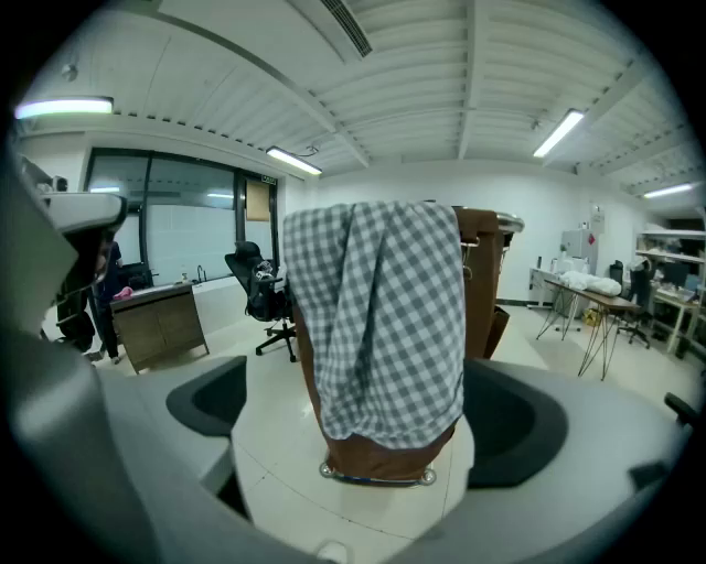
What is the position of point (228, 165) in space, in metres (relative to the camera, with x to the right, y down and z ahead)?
(-2.369, -2.205, 2.383)

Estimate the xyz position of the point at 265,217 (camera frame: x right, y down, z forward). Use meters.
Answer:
(-1.920, -1.388, 3.311)

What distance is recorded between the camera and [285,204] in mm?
3289

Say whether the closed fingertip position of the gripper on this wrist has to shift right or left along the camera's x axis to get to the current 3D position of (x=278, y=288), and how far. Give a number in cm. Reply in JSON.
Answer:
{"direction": "left", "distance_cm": 62.7}

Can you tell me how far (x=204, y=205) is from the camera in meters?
2.193

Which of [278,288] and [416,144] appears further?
[416,144]

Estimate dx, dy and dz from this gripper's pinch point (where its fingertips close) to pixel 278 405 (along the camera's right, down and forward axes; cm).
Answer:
(-50.8, 82.8, 83.9)

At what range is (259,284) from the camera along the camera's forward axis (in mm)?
1273

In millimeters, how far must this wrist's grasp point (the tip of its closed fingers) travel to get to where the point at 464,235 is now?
212

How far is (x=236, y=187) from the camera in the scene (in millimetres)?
2642

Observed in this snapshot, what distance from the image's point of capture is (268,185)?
321.6cm

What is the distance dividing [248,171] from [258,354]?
11.447 ft

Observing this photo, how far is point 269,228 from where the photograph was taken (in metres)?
3.490

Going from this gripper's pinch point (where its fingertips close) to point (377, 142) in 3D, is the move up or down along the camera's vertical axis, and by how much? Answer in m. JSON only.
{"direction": "up", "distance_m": 2.527}

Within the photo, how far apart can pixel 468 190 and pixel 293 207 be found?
3578mm

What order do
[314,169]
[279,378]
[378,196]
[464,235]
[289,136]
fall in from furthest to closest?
[378,196]
[314,169]
[289,136]
[279,378]
[464,235]

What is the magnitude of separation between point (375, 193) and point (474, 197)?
1935mm

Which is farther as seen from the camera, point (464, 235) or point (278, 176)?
point (278, 176)

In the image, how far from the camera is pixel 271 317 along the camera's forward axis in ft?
4.489

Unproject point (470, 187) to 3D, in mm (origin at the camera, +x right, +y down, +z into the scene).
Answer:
(2155, -1689, 2431)

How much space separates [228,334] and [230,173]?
2.965 meters

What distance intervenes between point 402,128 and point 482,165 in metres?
1.640

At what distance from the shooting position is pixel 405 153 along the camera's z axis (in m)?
2.777

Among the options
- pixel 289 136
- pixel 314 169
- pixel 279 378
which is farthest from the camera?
pixel 314 169

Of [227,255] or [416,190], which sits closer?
[227,255]

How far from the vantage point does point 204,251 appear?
2326mm

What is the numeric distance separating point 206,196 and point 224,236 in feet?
2.626
